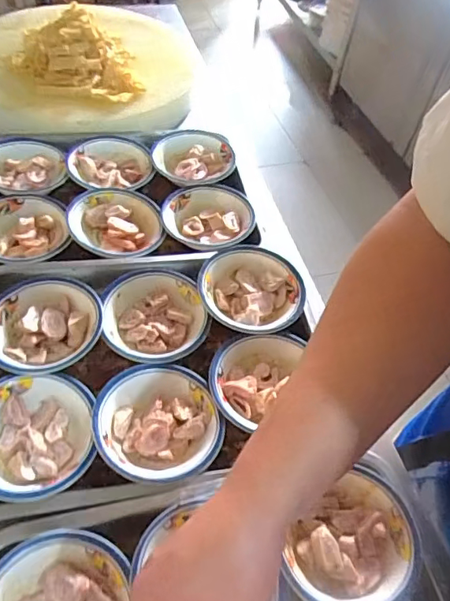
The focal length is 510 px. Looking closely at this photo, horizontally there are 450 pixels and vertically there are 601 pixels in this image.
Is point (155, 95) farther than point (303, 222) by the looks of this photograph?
No

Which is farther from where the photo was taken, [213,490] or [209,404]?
[209,404]

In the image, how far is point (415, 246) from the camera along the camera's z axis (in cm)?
34.6

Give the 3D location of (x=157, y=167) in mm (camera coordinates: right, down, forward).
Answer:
(-100, -196, 745)

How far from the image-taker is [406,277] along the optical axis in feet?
1.136

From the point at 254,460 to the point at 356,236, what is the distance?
190.0cm

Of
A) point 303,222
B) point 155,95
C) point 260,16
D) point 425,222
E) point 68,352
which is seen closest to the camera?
point 425,222

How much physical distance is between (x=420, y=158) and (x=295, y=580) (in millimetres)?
353

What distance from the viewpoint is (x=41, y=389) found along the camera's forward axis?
51.3 cm

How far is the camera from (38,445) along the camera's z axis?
0.474m

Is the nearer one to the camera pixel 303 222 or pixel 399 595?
pixel 399 595

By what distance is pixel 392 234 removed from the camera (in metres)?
0.352

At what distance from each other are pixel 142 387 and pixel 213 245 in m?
0.221

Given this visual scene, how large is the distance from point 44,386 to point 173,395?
13.3cm

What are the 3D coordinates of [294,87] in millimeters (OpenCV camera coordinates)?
(326, -1004, 2404)

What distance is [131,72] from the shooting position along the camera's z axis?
82.6cm

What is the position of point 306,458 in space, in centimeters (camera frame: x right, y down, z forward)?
(4.9, 9.5, 30.7)

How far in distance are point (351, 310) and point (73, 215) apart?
1.468ft

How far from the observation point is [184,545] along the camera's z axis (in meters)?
0.290

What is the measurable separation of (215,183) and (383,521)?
0.486 meters

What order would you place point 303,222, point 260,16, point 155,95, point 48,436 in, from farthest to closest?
point 260,16, point 303,222, point 155,95, point 48,436

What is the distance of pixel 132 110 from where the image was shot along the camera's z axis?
80.2cm

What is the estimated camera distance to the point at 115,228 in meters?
0.655
